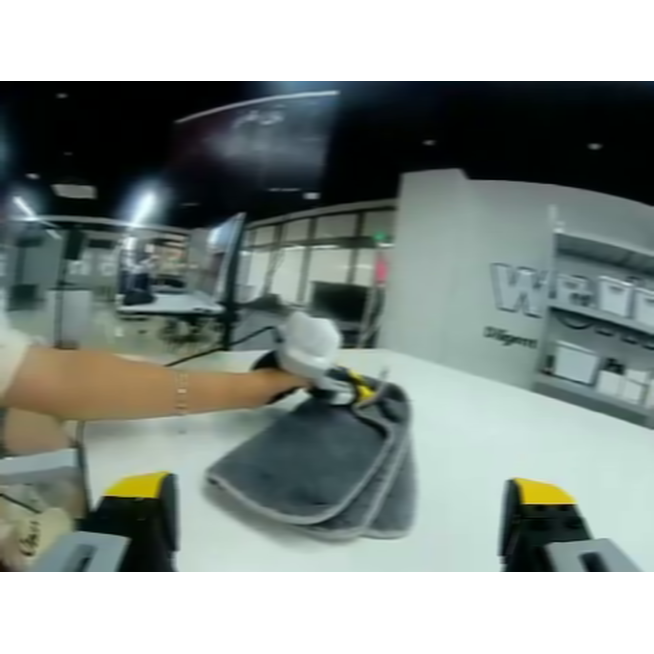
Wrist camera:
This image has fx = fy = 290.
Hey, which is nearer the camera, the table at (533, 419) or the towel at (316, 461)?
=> It's the towel.
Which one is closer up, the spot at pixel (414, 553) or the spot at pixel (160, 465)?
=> The spot at pixel (414, 553), I think.
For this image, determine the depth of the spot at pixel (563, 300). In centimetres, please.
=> 156.8 centimetres.
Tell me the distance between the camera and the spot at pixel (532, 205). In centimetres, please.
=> 211.0 centimetres, roughly.
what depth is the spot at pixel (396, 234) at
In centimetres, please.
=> 295.9 centimetres, roughly.
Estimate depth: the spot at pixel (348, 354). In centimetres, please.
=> Roughly 102.6 centimetres from the viewpoint.
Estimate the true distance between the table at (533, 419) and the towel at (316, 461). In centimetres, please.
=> ~59.7 centimetres
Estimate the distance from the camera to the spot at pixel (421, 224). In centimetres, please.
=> The spot at pixel (421, 224) sits about 280.2 centimetres away.
